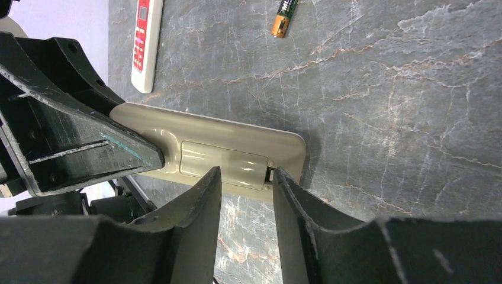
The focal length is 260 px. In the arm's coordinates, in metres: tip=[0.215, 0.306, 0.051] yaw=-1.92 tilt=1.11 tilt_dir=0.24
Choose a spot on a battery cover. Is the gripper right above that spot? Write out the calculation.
Battery cover: at (222, 158)
Spot straight below the gripper: (255, 170)
Offset right in the image ≈ -0.016 m
Offset up in the image ≈ 0.007 m
Image right, in the arm's axes = (cos(yaw), sin(yaw)) = (cos(-1.92), sin(-1.92)) = (-0.342, -0.940)
Image up, in the arm's axes = (-sin(yaw), cos(yaw)) = (0.940, -0.342)
Move = offset right × image right + offset up × image up = -0.016 × (-0.342, -0.940) + 0.007 × (0.940, -0.342) = (0.012, 0.013) m
New position = tip + move = (0.215, 0.306) + (0.012, 0.013) = (0.227, 0.319) m
Length of the move = √(0.012² + 0.013²) = 0.018 m
Lined up (within 0.02 m)? 0.018 < 0.02, so yes
